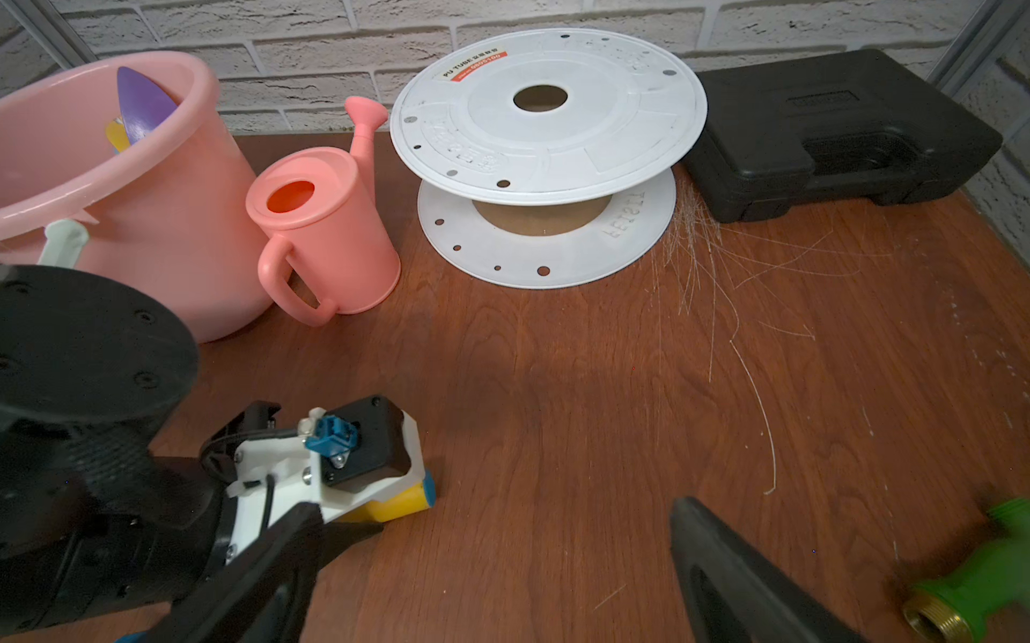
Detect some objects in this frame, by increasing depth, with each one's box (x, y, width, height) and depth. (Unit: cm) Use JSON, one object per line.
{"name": "yellow plastic object", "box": [338, 471, 98, 52], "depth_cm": 24.2}
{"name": "pink plastic bucket", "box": [0, 52, 271, 290], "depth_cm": 27.3}
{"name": "pink watering can", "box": [246, 97, 155, 229], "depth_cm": 28.4}
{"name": "purple plastic toy", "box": [117, 67, 60, 78], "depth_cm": 30.7}
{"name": "yellow plastic object", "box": [105, 119, 25, 34], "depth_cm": 32.6}
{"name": "black plastic case", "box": [683, 50, 319, 173], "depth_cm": 34.5}
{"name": "white plastic spool", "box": [390, 28, 317, 260], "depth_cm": 34.6}

